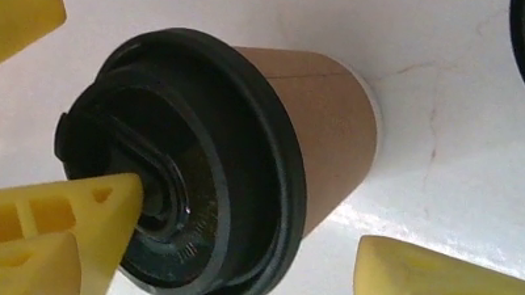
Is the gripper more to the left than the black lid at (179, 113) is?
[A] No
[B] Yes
[A]
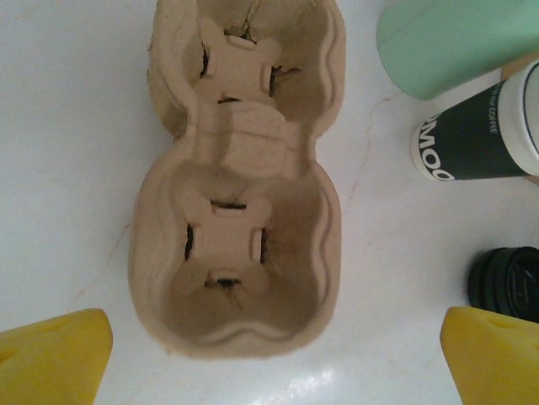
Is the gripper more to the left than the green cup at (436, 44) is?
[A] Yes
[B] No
[A]
